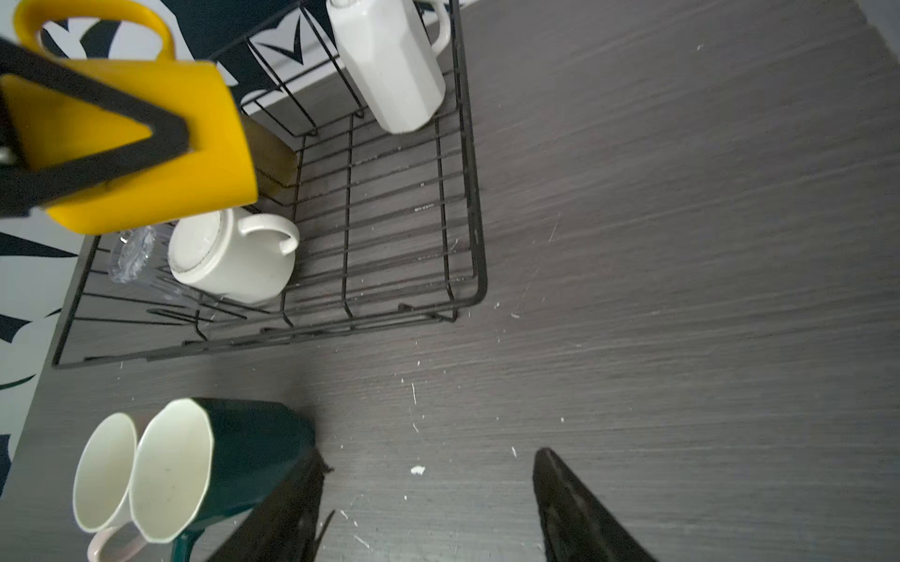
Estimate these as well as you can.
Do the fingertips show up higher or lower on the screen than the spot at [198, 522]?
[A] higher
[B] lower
A
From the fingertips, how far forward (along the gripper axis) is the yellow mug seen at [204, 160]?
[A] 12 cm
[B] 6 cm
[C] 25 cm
A
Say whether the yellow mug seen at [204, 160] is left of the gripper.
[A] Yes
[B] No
A
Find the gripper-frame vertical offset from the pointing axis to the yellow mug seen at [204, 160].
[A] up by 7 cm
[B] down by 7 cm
A
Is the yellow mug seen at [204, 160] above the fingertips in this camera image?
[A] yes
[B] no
A
